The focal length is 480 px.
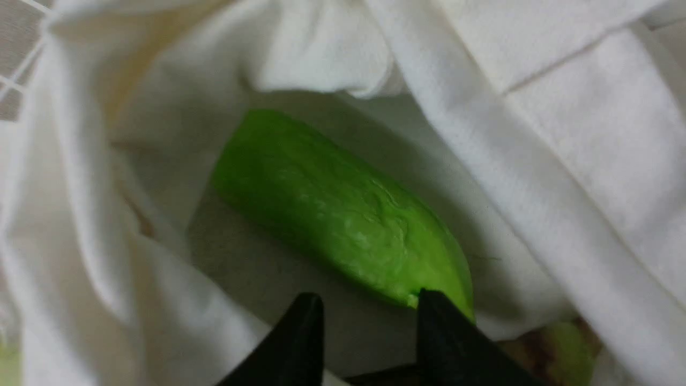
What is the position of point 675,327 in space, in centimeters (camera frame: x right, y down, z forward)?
(6.8, 2.7, 9.9)

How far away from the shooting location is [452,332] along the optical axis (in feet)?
0.31

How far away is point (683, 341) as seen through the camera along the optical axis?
0.315 ft

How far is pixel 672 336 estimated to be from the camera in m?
0.10

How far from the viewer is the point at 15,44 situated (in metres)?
0.24

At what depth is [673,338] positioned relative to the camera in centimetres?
9.8

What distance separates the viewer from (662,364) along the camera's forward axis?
100 millimetres

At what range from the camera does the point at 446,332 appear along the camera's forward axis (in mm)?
96

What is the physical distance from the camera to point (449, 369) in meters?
0.09

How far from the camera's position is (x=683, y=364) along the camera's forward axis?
0.314 feet
